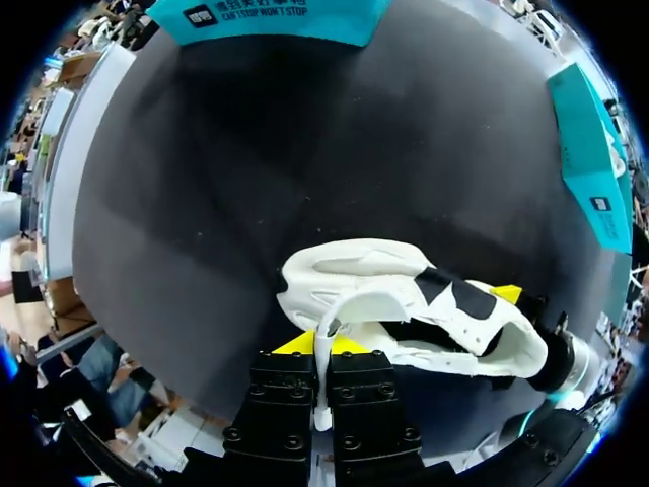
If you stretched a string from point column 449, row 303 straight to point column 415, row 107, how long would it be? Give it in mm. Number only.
222

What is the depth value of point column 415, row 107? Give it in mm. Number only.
200

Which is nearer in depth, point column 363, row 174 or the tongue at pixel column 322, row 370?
tongue at pixel column 322, row 370

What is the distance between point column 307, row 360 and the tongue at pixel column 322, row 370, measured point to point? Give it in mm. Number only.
12

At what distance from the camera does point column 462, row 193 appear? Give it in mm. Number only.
209

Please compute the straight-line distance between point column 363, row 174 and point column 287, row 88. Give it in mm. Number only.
146

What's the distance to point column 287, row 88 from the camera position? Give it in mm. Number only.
207

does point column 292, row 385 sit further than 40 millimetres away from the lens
yes

